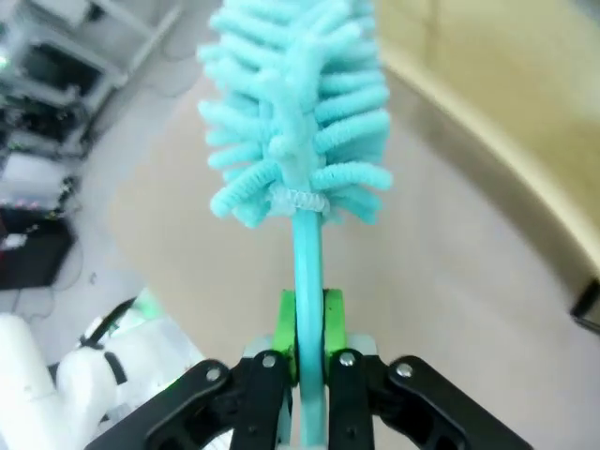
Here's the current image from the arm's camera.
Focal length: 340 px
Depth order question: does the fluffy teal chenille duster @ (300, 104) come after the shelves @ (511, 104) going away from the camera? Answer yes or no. no
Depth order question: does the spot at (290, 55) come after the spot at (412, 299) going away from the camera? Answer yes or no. no
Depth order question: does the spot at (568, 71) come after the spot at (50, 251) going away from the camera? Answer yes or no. no
